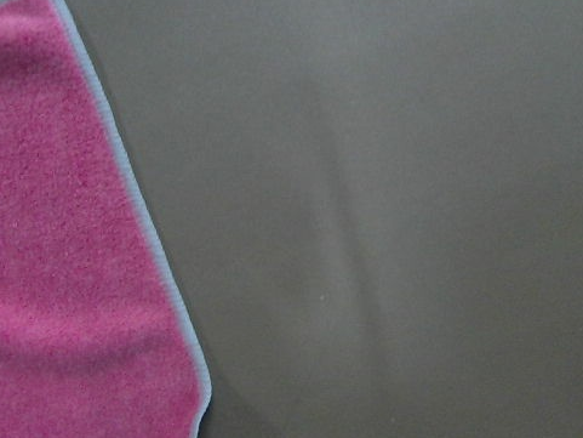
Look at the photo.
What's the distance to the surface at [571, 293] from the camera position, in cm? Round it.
It's roughly 27 cm from the lens.
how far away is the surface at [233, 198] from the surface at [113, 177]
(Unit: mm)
Just about 57 mm.
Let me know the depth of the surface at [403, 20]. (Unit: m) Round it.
Looks like 0.26 m.
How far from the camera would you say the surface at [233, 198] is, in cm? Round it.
It's roughly 27 cm from the lens.
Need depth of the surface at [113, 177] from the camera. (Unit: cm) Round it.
I'd estimate 26 cm.
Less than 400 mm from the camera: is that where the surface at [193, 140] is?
yes
